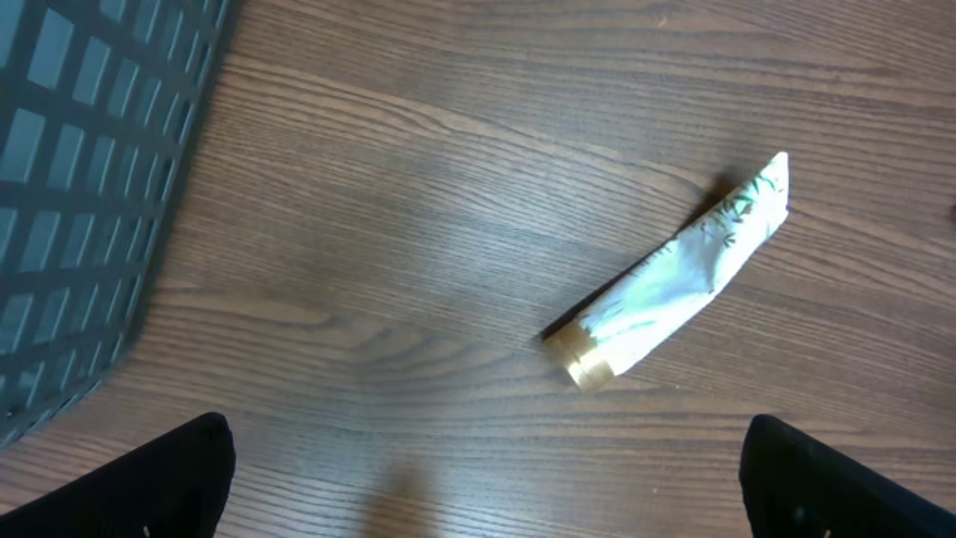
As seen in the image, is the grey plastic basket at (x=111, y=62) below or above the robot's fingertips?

above

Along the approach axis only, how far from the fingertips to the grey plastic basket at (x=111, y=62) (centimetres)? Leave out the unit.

14.8

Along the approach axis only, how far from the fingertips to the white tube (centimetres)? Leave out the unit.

23.6

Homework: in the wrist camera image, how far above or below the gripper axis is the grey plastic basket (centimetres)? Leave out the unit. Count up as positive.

6.2

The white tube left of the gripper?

no

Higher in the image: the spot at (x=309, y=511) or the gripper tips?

the gripper tips

